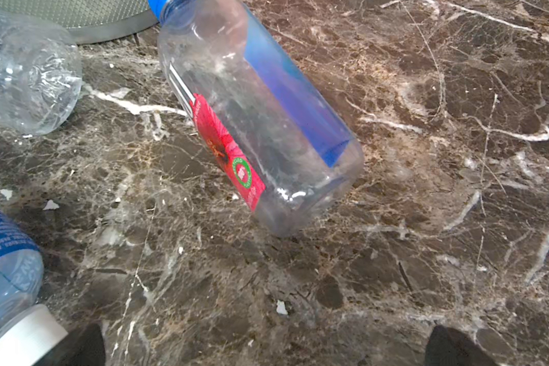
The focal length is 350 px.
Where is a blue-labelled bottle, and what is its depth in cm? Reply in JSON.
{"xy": [285, 147], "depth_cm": 17.2}
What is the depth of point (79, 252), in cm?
20.1
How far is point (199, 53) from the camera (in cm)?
19.5
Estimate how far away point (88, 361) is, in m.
0.09
